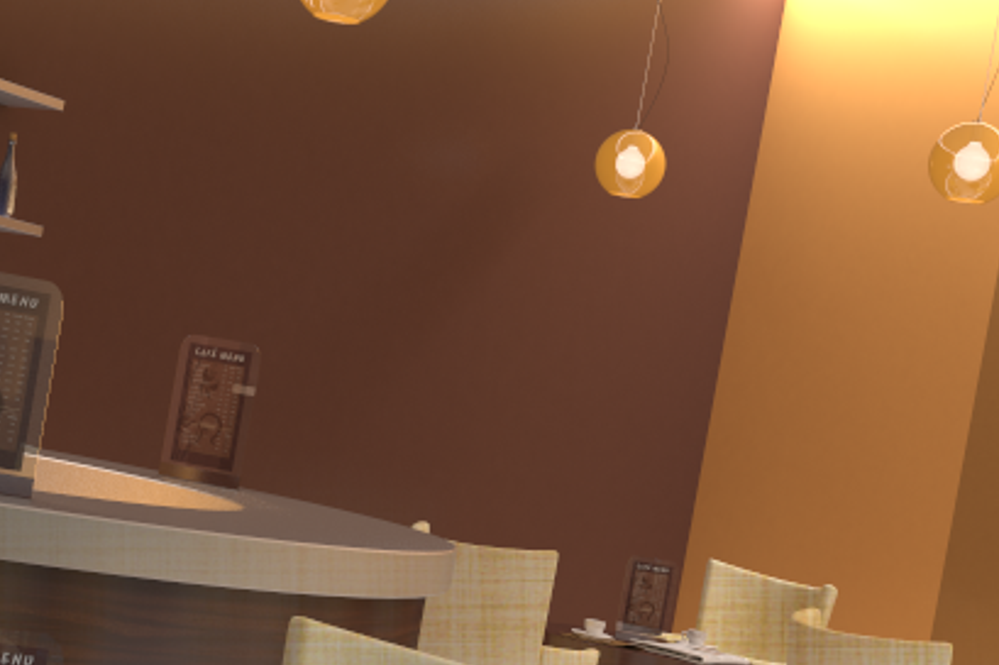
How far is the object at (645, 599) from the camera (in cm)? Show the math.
Endpoints: (656, 560), (640, 637)
Physical size: about 30.6 cm
Size in pixels = sqrt((656 - 640)^2 + (637 - 560)^2) = 79 px
Focal length: about 2170 px
Depth = focal length * physical size / size in pixels = 2170 * 30.6 / 79 = 840.5 cm
